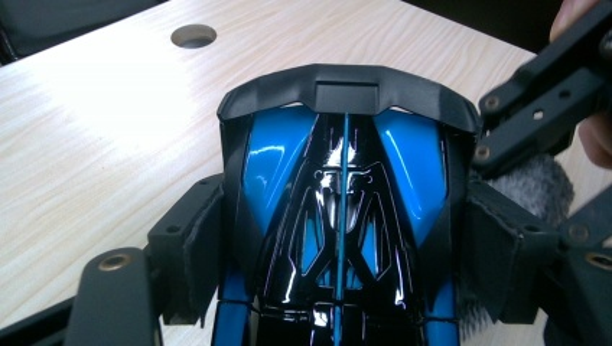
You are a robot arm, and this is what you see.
<question>Checking: how far is the blue toy car @ [339, 188] from my camera right now?
Options: 0.8 inches | 6.3 inches | 3.1 inches | 1.6 inches</question>
<answer>3.1 inches</answer>
<question>Is the camera more than 20 inches away from point [195, 51]?
Options: Yes | No</question>
<answer>No</answer>
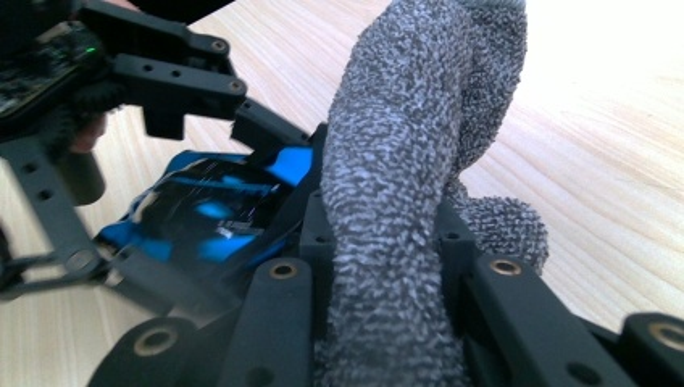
<question>Checking: how far is point [570, 155] from my camera right now?
Options: 18.1 inches | 8.9 inches</question>
<answer>8.9 inches</answer>
<question>Is the camera more than 1 inch away from the grey knitted sock @ [404, 200]?
Options: Yes | No</question>
<answer>Yes</answer>
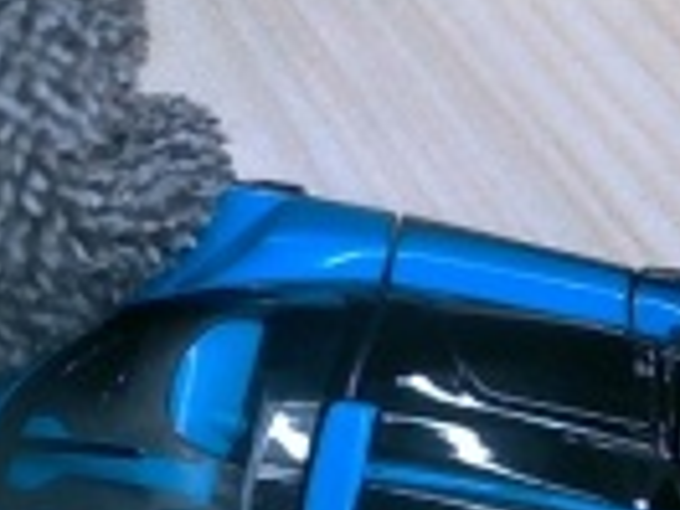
<question>Checking: how far is point [270, 337] from my camera right now?
Options: 2.5 inches | 4.0 inches</question>
<answer>4.0 inches</answer>
<question>Is the camera more than 2 inches away from point [182, 280]?
Options: Yes | No</question>
<answer>Yes</answer>
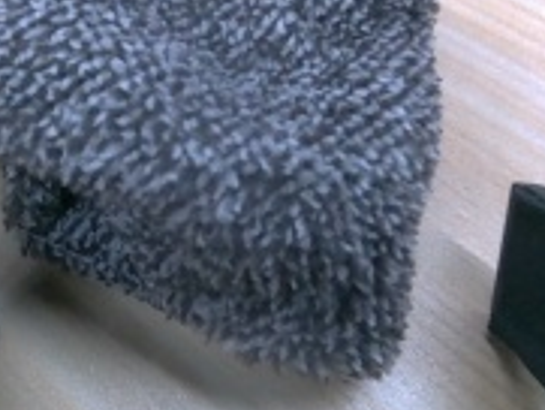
<question>Checking: how far is the cloth @ [118, 16] from my camera right now?
Options: 3.0 inches | 1.9 inches</question>
<answer>3.0 inches</answer>
<question>Is the camera more than 2 inches away from point [167, 290]?
Options: Yes | No</question>
<answer>Yes</answer>
